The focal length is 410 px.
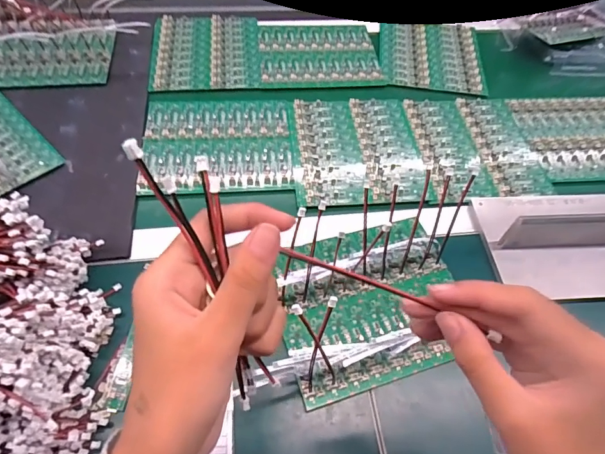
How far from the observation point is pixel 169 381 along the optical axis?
16.7cm

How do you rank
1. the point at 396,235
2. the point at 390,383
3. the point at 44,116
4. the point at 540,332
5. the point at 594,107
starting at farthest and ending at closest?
the point at 594,107
the point at 44,116
the point at 396,235
the point at 390,383
the point at 540,332

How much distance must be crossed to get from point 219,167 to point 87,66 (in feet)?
0.947

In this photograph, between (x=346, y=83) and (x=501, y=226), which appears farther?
(x=346, y=83)

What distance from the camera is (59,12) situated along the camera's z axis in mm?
662

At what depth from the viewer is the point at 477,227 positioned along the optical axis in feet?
1.619

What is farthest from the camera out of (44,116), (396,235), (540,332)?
(44,116)

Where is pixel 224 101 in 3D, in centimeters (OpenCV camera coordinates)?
(-11.5, -18.5, 60.2)

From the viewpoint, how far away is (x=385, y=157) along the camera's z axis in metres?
0.547

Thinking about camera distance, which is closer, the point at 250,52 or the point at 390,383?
the point at 390,383

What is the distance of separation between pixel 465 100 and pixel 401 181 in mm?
203

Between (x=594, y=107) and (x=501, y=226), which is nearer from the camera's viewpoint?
(x=501, y=226)

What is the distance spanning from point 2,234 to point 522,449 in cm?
41.3

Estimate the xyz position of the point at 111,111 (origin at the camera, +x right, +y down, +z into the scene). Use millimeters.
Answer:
(-269, -163, 577)

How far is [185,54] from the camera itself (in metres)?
0.655

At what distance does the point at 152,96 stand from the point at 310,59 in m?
0.252

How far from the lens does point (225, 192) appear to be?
0.501 m

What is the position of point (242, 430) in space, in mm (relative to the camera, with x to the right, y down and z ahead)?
(-53, 178, 357)

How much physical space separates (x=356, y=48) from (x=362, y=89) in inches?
4.17

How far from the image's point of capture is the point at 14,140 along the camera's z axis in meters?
0.530

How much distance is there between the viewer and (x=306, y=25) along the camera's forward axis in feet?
2.363

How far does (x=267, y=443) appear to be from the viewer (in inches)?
14.04

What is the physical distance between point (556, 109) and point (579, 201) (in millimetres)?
186
